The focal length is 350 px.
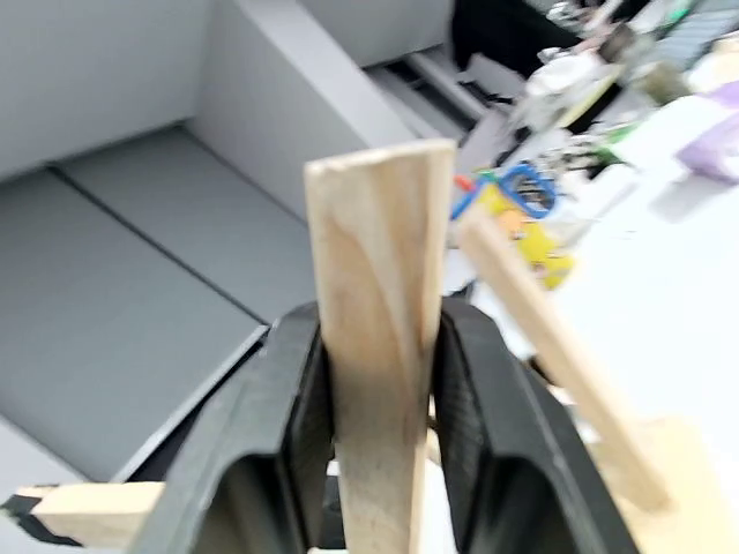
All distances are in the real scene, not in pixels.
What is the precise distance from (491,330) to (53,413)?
2103 millimetres

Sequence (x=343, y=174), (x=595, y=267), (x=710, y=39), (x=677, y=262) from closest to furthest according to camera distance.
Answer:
1. (x=343, y=174)
2. (x=677, y=262)
3. (x=595, y=267)
4. (x=710, y=39)

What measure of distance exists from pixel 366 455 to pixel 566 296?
530 millimetres

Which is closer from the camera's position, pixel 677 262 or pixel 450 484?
pixel 450 484

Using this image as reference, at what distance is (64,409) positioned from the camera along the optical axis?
5.077ft

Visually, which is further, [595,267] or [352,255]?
[595,267]

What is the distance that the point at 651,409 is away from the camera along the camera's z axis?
0.953 feet

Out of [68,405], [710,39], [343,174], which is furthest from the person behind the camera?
[68,405]

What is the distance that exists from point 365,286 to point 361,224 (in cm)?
1.2

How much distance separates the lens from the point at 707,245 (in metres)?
0.357

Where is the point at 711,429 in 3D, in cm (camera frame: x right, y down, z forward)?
(23.3, 9.6, 24.0)

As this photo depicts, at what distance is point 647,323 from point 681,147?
203mm

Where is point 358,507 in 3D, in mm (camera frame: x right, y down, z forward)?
(-5, 60, 98)

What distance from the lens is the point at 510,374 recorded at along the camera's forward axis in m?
0.062

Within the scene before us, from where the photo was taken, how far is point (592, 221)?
59.5 centimetres

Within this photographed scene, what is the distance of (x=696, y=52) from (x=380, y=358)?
3.216ft

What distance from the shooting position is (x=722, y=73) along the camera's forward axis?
0.530 metres

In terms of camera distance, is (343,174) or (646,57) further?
(646,57)

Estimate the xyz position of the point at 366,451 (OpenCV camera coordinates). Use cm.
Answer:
(-0.2, 3.9, 8.6)

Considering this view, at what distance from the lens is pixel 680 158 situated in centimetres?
42.6

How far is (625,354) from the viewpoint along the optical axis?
35.5cm

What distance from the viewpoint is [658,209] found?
472 millimetres
